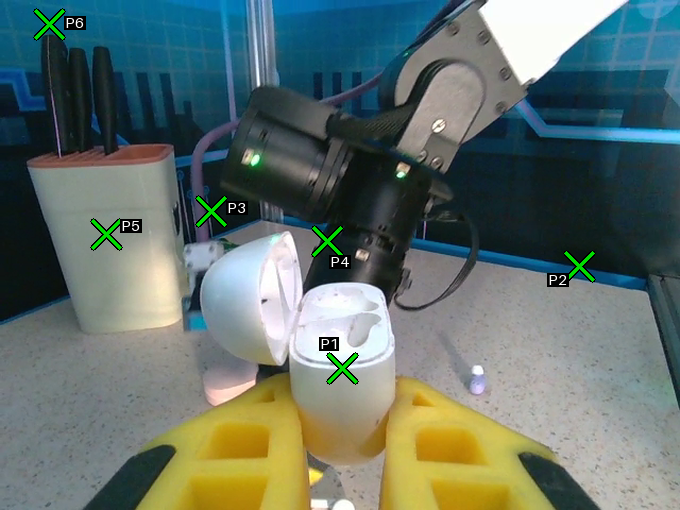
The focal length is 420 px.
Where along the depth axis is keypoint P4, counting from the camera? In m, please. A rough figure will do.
0.26 metres from the camera.
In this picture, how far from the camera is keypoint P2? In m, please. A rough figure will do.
Close to 0.68 metres.
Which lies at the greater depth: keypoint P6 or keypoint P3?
keypoint P3
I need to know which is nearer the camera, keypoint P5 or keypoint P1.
Keypoint P1 is closest.
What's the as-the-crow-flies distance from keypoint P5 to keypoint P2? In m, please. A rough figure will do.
Roughly 0.69 metres.
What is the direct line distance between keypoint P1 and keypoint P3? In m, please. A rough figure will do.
The distance is about 0.81 metres.
